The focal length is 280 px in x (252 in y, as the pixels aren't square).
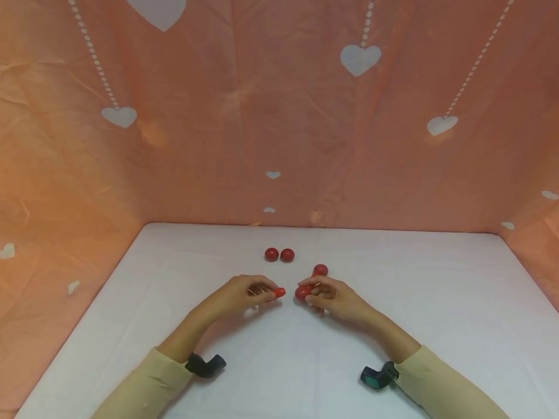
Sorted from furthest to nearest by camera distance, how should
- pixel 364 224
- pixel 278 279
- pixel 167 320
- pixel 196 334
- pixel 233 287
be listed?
pixel 364 224, pixel 278 279, pixel 167 320, pixel 233 287, pixel 196 334

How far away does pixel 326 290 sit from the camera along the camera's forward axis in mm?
594

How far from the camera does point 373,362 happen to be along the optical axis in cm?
48.9

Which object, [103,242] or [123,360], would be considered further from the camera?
[103,242]

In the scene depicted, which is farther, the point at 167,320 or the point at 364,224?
the point at 364,224

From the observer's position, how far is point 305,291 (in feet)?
1.91

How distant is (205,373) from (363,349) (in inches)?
11.17

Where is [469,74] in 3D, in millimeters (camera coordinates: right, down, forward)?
(314, -248, 448)

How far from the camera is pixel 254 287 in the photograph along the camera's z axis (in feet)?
1.85

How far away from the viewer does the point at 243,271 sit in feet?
2.16

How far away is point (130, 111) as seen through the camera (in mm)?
520

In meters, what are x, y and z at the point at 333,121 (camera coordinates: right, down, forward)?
(0.096, -0.176, 0.491)

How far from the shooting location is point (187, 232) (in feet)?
2.54

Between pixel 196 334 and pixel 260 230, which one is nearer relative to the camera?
pixel 196 334

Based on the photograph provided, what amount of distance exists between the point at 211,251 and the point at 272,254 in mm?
156

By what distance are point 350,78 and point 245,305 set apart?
1.548ft

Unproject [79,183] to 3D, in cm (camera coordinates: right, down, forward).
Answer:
(-39.8, -5.9, 55.8)

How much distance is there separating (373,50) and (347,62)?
3.9 centimetres

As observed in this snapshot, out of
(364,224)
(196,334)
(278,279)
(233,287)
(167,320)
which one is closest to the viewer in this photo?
(196,334)

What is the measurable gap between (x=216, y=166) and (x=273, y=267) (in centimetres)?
29.5

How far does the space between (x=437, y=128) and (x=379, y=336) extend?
44.6 centimetres

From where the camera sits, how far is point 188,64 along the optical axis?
0.43 metres

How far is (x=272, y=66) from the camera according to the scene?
424 mm
